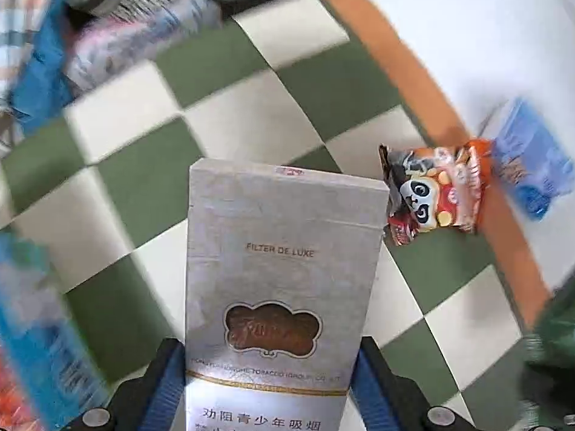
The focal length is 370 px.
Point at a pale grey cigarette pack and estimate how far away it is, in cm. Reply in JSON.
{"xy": [280, 296], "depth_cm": 10.3}
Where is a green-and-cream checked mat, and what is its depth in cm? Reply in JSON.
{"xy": [239, 72], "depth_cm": 25.6}
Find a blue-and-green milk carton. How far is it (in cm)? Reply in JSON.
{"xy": [20, 296], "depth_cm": 17.4}
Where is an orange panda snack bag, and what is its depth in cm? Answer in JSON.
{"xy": [435, 193], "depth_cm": 21.1}
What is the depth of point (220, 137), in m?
0.250
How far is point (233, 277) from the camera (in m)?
0.104
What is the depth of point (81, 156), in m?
0.244
